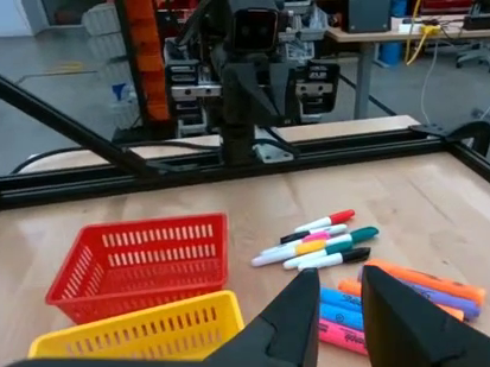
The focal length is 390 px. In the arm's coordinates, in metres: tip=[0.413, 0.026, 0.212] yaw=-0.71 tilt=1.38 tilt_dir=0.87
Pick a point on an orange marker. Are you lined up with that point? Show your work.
Orange marker: at (349, 285)
Going straight down, the gripper lands: below the image
Error right in the image ≈ 0.028 m
Error up in the image ≈ 0.210 m
Image right, in the arm's axes = (cos(yaw), sin(yaw)) = (cos(-0.71), sin(-0.71)) = (0.758, -0.652)
Image up, in the arm's axes = (-sin(yaw), cos(yaw)) = (0.652, 0.758)
Move = error right × image right + error up × image up = 0.028 × (0.758, -0.652) + 0.210 × (0.652, 0.758) = (0.158, 0.141) m
Goal = tip + move = (0.413, 0.026) + (0.158, 0.141) = (0.571, 0.167) m
Distance to move = √(0.158² + 0.141²) = 0.212 m
Lined up (within 0.02 m)? 0.212 ≥ 0.02, so no
